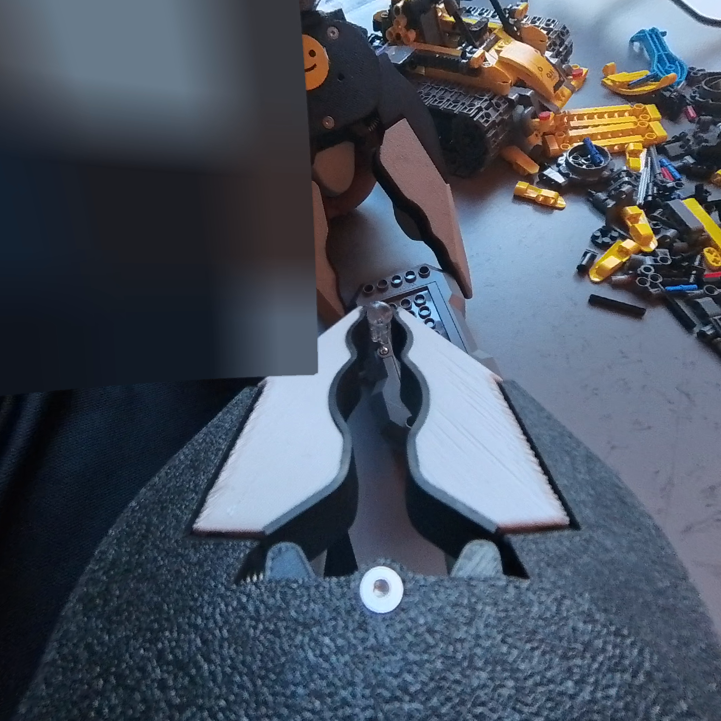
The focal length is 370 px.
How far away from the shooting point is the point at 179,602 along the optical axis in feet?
0.186

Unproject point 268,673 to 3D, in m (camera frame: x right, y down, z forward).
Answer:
(-0.010, 0.036, 0.046)

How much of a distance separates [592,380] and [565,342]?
2.7cm

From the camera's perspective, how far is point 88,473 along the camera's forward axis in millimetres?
175

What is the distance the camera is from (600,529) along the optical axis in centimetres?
6.2

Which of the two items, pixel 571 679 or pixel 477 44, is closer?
pixel 571 679

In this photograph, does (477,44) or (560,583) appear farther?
(477,44)

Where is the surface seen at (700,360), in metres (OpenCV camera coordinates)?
(0.191, 0.000, 0.196)

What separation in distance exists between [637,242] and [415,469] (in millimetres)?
250

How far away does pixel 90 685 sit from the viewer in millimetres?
49

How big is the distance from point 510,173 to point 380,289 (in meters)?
0.177

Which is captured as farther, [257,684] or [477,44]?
[477,44]

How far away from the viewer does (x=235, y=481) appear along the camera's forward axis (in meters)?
0.073

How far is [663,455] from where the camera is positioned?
17.8 centimetres

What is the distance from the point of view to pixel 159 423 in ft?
0.670

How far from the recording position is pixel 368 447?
0.207 meters

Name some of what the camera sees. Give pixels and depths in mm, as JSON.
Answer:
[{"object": "yellow tracked model", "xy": [479, 63], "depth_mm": 258}, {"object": "screwdriver", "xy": [378, 320], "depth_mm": 189}]

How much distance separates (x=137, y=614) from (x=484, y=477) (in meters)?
0.059
